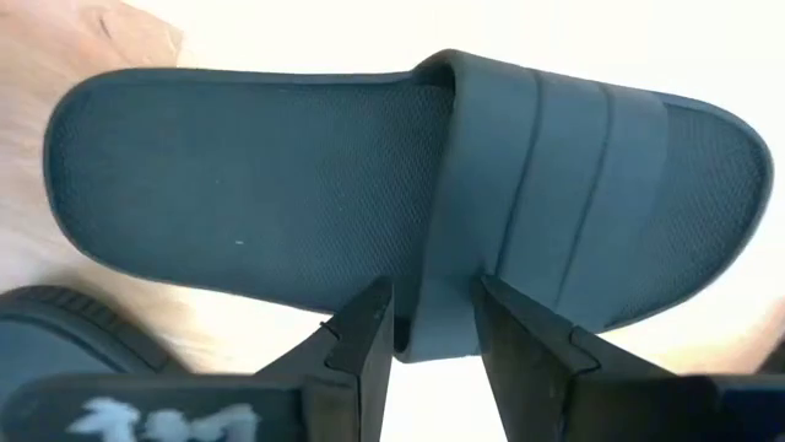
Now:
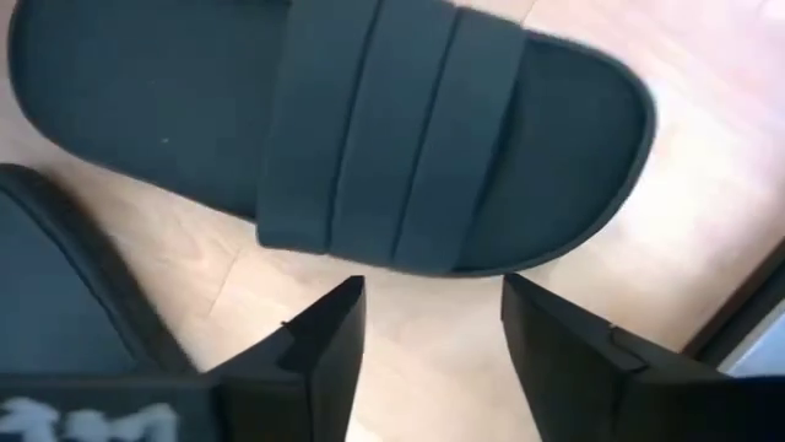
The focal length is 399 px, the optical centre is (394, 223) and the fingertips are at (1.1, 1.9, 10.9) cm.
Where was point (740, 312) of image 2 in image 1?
out of view
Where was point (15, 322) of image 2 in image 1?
out of view
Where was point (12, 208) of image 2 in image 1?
[42, 334]
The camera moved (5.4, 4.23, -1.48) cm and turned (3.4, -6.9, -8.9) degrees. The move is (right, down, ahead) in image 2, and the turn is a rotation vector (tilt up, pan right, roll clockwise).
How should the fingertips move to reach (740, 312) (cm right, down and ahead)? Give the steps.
Same point in image 1: out of view, so can't triangulate
Estimated depth ≈ 15.5 cm
Right of the camera ≈ 13.6 cm
Down from the camera ≈ 3.5 cm
Offset = (right, down, depth) - fingertips = (13.6, 3.5, 15.5) - (1.1, 1.9, 10.9) = (12.5, 1.6, 4.6) cm
If I closed now, would that point be between the fingertips? no
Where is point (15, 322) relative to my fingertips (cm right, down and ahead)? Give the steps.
Same point in image 1: out of view, so can't triangulate
Estimated depth ≈ 18.6 cm
Right of the camera ≈ -17.9 cm
Down from the camera ≈ 4.7 cm
Offset = (right, down, depth) - fingertips = (-17.9, 4.7, 18.6) - (1.1, 1.9, 10.9) = (-19.0, 2.8, 7.7) cm
If I closed now, would that point be between the fingertips? no
